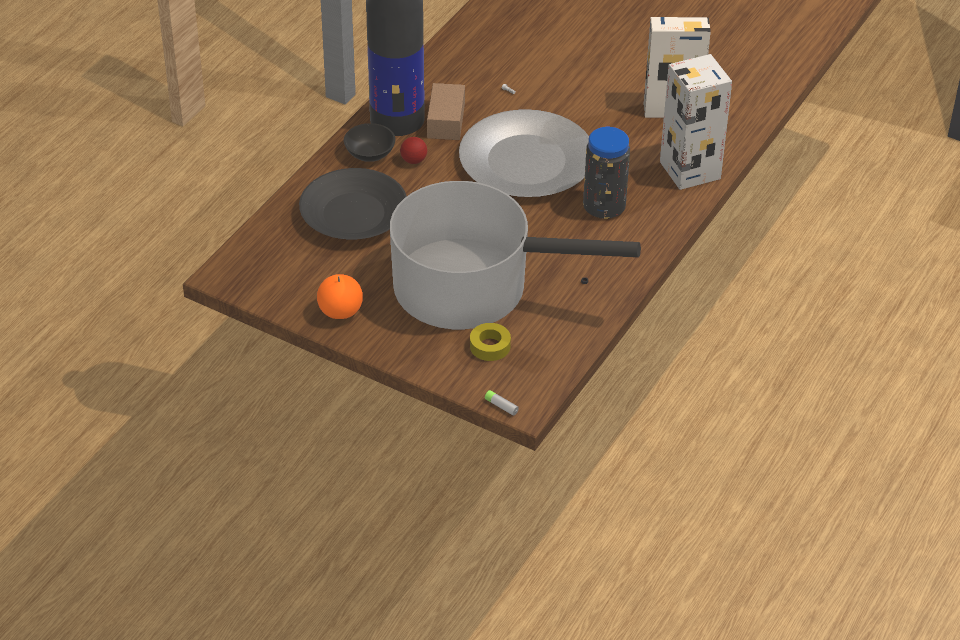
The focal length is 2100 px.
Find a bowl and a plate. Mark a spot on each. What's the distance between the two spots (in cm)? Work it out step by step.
Bowl: pixel (369, 141), depth: about 333.9 cm
Plate: pixel (525, 152), depth: about 332.6 cm
Offset in the image plane: about 24.9 cm
Depth offset = 333.9 - 332.6 = 1.3 cm
Total distance = sqrt(offset in the image plane^2 + depth offset^2) = sqrt(24.9^2 + 1.3^2) = 24.9 cm
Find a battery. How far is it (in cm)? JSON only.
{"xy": [501, 402], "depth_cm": 292.4}
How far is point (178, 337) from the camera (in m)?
4.138
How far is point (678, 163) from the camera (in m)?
3.247
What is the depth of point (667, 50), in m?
3.302
